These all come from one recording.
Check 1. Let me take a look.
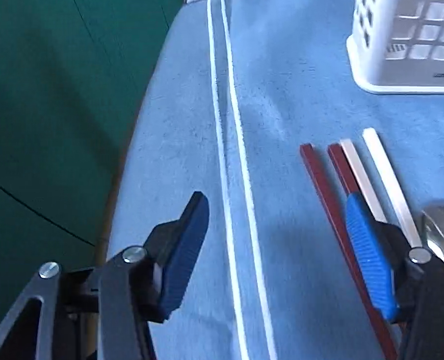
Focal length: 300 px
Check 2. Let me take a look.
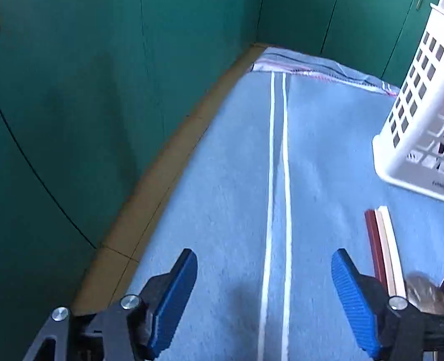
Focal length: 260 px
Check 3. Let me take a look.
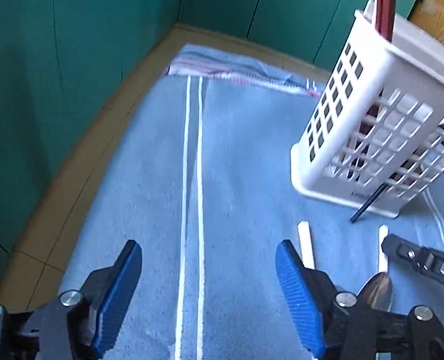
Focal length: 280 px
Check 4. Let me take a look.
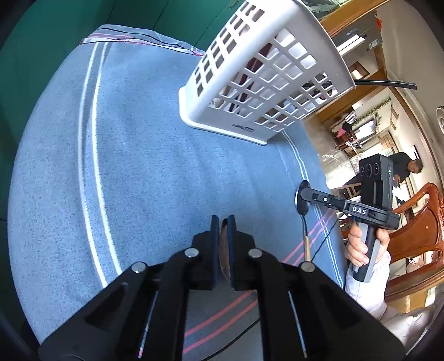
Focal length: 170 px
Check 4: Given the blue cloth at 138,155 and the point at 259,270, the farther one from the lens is the blue cloth at 138,155.
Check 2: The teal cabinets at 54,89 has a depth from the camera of 35 cm.
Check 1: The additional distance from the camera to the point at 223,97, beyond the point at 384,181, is 5 cm.
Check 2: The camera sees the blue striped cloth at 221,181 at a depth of 19 cm.
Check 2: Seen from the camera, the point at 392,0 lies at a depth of 91 cm.
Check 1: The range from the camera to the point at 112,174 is 73 cm.
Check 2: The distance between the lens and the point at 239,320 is 13 cm.
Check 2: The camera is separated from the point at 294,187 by 19 cm.
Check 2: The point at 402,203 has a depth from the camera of 18 cm.
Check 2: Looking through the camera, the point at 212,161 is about 20 cm away.
